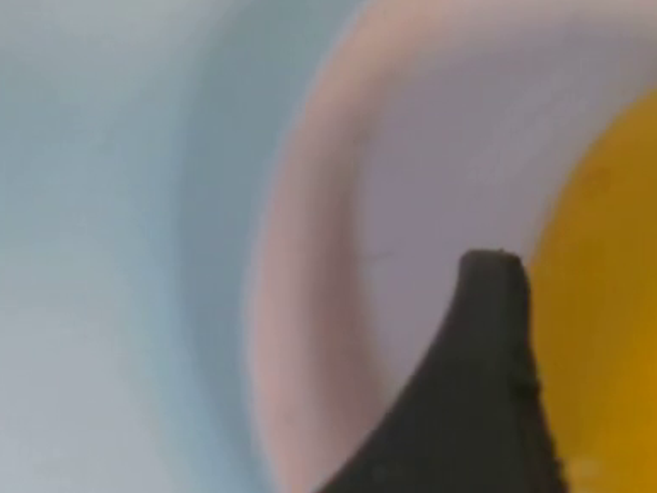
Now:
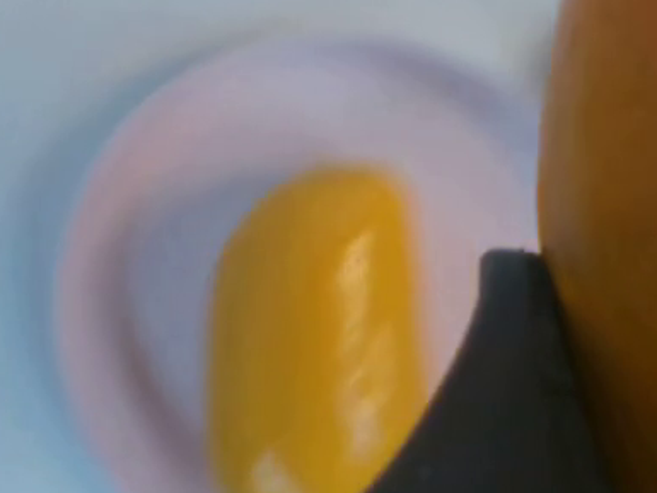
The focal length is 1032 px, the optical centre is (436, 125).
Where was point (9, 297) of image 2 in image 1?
[190, 107]
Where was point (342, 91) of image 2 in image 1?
out of view
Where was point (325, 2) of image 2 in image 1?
out of view
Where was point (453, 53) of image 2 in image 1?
out of view
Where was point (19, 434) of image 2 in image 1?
[159, 306]
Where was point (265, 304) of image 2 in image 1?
out of view
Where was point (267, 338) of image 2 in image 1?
out of view
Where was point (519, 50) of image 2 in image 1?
out of view
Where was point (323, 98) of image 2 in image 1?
out of view
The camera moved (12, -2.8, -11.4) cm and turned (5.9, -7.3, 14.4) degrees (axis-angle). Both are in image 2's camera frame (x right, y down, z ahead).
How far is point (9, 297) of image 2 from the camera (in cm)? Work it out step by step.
Match in image 1: (190, 107)
Lens distortion: small
Without the rotation = (190, 107) rotated by (-5.9, 7.3, -14.4) degrees = (340, 256)
Shift in x = 340 − 9 = 331 px
Pixels from centre = 340 − 436 = -96 px
Depth = (focal length × move right − pixels from centre × move ahead) ÷ shift = (1032 × 12 − (-96) × (-11.4)) ÷ 331 = (12384 − 1094.4) ÷ 331 = 11289.6 ÷ 331 = 34.1 cm
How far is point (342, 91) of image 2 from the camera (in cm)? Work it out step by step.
Match in image 1: out of view, so can't triangulate
Depth by eye ≈ 31.8 cm
